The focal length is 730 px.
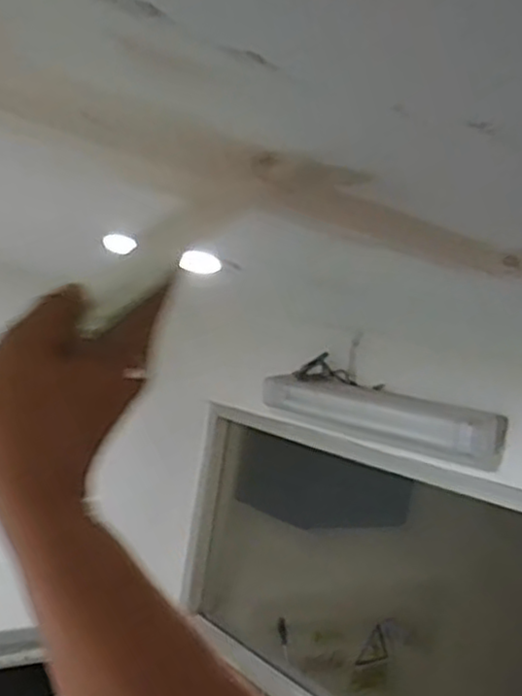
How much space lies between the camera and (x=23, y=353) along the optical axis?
0.35 meters

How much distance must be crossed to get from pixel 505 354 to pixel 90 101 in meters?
0.97

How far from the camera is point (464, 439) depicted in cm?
126.5

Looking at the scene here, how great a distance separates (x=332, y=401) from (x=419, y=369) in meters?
0.22

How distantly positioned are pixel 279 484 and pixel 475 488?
4.465 ft

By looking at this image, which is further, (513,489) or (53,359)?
(513,489)

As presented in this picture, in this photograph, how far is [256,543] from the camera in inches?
108.43

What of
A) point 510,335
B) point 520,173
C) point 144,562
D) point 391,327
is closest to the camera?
point 520,173

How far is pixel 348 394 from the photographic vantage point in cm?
152.7

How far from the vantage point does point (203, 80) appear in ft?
0.94

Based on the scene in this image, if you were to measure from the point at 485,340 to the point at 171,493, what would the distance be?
104.2cm

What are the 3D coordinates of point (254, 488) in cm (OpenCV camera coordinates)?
(-2.5, 52.9, 267.4)

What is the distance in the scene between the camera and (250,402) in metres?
1.88

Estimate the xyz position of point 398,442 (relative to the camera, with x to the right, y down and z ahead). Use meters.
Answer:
(0.280, 0.195, 1.461)

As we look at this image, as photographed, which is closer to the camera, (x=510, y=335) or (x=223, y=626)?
(x=510, y=335)

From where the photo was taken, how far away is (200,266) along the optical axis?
2.787 feet

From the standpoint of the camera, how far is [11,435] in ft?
1.12

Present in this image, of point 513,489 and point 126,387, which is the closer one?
point 126,387

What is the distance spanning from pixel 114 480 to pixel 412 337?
0.89m

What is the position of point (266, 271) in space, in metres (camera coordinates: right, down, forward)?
(0.016, -0.163, 1.662)

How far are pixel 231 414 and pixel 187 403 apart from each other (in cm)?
12.1

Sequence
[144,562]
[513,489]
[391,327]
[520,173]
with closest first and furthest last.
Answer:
[520,173], [513,489], [391,327], [144,562]

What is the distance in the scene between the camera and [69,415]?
349 mm
